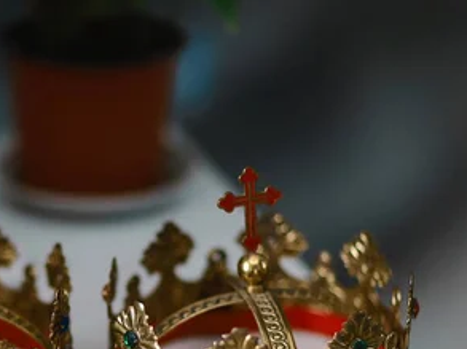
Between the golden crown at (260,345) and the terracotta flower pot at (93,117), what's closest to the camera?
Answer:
The golden crown
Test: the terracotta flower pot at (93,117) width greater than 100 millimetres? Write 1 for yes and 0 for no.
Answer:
1
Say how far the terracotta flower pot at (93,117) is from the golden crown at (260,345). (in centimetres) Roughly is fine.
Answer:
Roughly 46 centimetres
